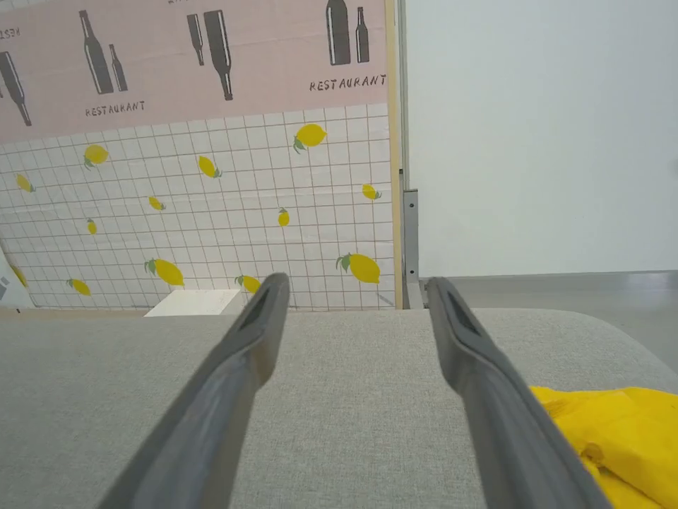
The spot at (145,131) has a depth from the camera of 88.7 cm.
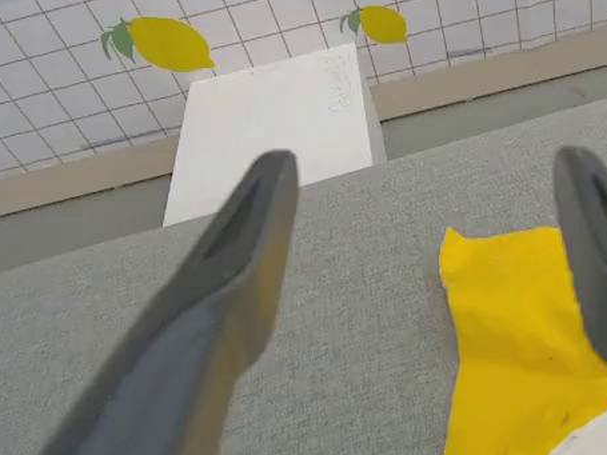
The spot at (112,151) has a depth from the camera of 94.1 cm.
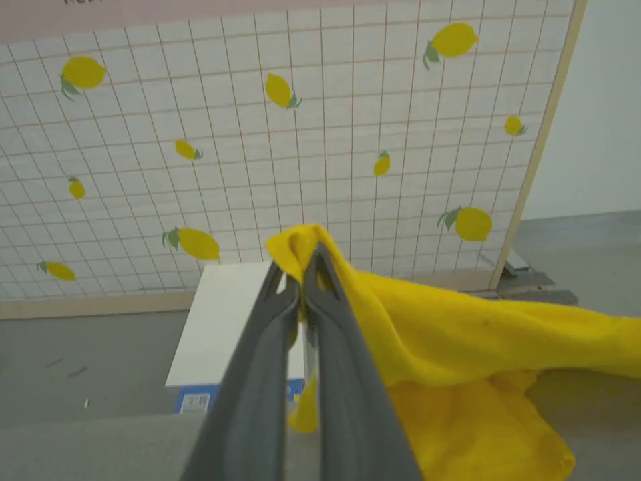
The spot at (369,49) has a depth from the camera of 51.2 cm.
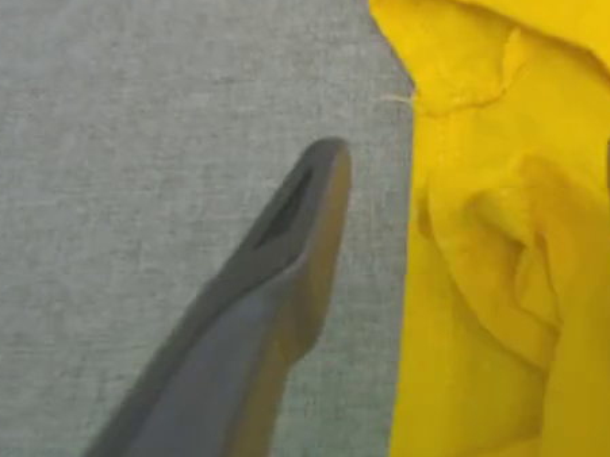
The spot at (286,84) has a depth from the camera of 16.6 cm.
